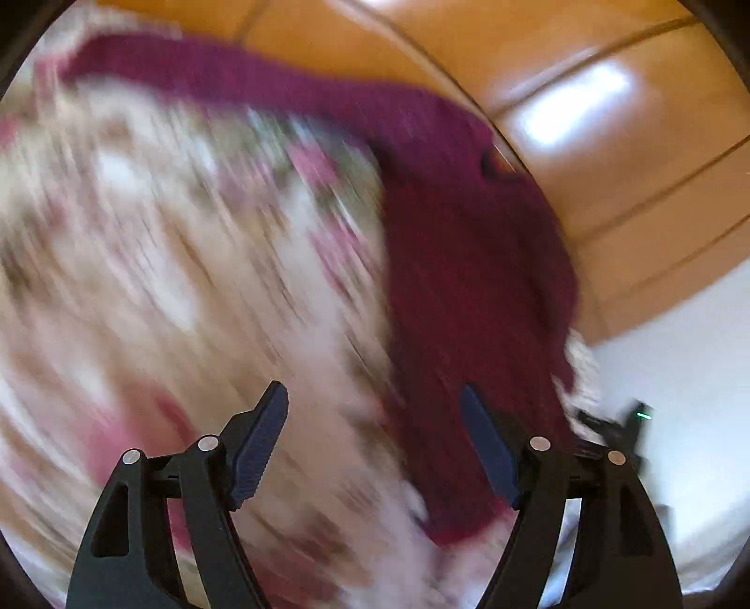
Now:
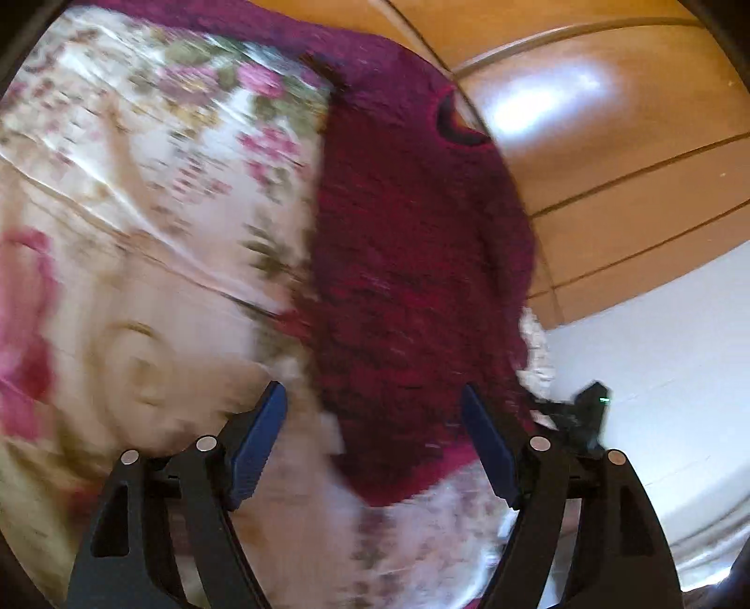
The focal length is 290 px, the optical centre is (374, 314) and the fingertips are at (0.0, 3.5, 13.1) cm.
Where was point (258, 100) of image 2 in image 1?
[315, 186]
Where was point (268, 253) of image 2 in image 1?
[353, 361]
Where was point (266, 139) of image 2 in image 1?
[331, 231]
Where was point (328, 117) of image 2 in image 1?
[382, 192]
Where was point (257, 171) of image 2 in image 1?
[330, 273]
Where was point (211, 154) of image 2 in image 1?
[287, 263]
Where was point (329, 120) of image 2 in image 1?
[382, 195]
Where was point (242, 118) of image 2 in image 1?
[304, 211]
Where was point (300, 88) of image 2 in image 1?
[350, 163]
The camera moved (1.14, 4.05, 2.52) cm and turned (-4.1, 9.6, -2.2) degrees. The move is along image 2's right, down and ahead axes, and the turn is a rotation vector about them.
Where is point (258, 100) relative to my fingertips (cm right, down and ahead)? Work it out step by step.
In image 1: (315, 186)
Lens distortion: too large to triangulate
Depth by eye: about 15.0 cm
Right of the camera: about -8.2 cm
Down from the camera: about -15.1 cm
Offset = (right, down, depth) - fingertips = (-8.2, -15.1, 15.0) - (0.0, 3.5, 13.1) = (-8.2, -18.6, 1.9) cm
Between the fingers? no
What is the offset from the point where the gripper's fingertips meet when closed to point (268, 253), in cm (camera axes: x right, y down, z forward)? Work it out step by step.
In image 1: (353, 361)
Lens distortion: small
With the camera's turn undone = (353, 361) rotated by (4.1, -9.6, 2.2) degrees = (302, 339)
Shift in y = 339 - 253 = 86 px
Pixels from centre = 339 - 314 = 25 px
Depth = (focal length * move down - pixels from centre * move ahead) / shift = (290 * 4.05 - 25 * 2.52) / 86 = (1174.5 - 63) / 86 = 1111.5 / 86 = 12.9 cm
Right of the camera: about -5.0 cm
Down from the camera: about -2.9 cm
Offset = (right, down, depth) - fingertips = (-5.0, -2.9, 12.9) - (0.0, 3.5, 13.1) = (-5.0, -6.4, -0.2) cm
Between the fingers? no
